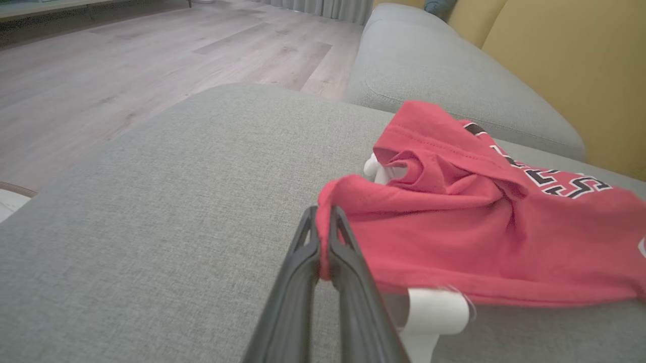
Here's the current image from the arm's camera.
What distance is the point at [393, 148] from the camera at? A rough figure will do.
Close to 7 inches.
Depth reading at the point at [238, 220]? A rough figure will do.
It's roughly 7 inches from the lens.
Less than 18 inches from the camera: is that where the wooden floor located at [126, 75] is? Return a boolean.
false
